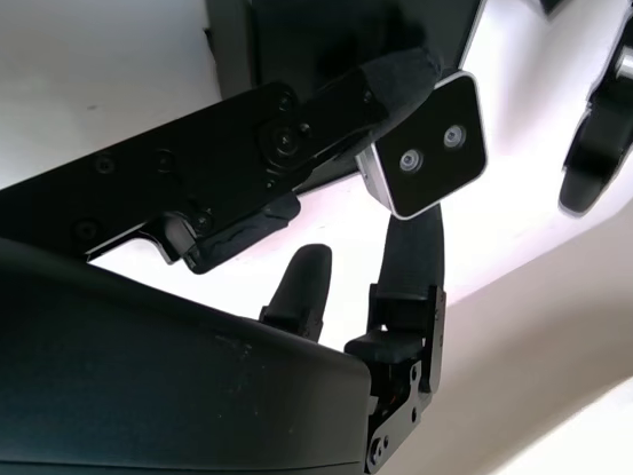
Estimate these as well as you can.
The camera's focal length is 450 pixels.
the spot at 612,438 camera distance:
33.4 inches
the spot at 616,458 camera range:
32.6 inches
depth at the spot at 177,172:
3.2 inches
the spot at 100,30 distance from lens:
5.5 inches
